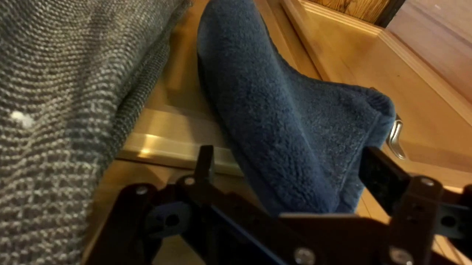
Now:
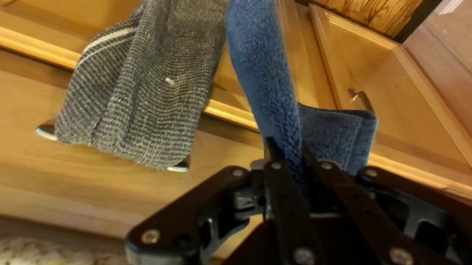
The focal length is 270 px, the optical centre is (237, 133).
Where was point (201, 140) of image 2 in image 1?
hidden
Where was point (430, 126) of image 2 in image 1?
[450, 120]
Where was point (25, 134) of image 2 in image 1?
out of view
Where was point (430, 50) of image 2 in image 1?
[421, 31]
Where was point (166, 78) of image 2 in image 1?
[14, 114]
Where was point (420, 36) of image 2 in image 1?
[405, 17]
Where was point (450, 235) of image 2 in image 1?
on the gripper
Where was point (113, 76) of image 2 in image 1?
out of view
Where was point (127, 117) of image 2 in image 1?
out of view
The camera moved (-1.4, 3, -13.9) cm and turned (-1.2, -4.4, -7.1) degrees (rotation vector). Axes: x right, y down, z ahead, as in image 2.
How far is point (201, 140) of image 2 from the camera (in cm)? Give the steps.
Match in image 1: hidden, so can't triangulate
Estimated depth ≈ 28.4 cm
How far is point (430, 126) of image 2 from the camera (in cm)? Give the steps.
Match in image 1: (450, 120)
Lens distortion: small
Without the rotation = (450, 120) rotated by (1.2, 4.4, 7.1) degrees = (486, 143)
Parallax in x = 486 − 430 = 56 px
Pixels from centre = 486 − 237 = 249 px
Depth = (focal length × move right − pixels from centre × move ahead) / parallax = (270 × (-1.4) − 249 × (-13.9)) / 56 = (-378 − (-3461.1)) / 56 = 3083.1 / 56 = 55.1 cm
